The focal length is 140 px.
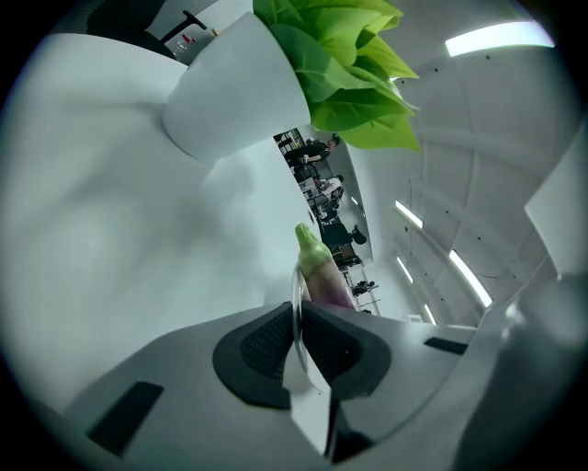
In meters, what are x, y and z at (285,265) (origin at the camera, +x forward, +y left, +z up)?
(0.199, 0.016, -0.045)

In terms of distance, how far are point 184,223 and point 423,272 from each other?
6.075 metres

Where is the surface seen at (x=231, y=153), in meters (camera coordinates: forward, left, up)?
(0.113, 0.061, 0.077)

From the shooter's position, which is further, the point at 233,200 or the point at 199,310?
the point at 233,200

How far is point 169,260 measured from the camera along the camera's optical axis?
6.2 cm

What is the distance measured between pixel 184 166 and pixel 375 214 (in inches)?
213.94

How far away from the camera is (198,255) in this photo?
0.082 m

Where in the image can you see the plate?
(308, 395)

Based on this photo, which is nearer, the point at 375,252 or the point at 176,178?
the point at 176,178

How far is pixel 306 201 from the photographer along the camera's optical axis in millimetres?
639

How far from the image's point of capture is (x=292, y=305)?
9.7cm

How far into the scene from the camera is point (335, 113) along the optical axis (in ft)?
0.283

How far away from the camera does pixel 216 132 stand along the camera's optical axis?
80 millimetres

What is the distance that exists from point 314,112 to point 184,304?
0.536 feet

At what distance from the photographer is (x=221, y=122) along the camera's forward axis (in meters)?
0.074

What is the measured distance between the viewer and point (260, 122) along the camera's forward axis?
8.2cm

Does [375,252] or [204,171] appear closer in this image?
[204,171]

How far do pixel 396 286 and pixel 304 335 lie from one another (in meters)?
6.477
